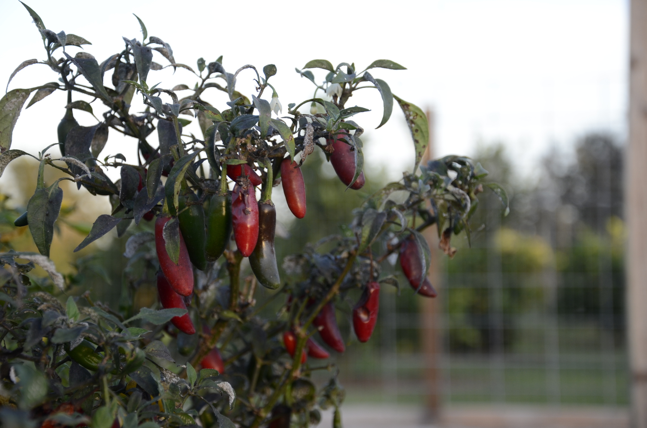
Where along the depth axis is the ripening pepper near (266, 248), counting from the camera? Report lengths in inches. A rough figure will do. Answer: 26
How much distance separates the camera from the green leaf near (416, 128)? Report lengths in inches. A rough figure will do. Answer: 31
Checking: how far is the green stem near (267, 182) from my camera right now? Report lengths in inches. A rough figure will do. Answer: 26
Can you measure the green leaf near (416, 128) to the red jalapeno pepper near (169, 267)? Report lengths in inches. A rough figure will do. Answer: 10
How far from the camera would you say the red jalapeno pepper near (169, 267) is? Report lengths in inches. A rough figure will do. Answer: 25
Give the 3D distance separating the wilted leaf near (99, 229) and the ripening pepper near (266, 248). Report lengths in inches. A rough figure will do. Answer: 5
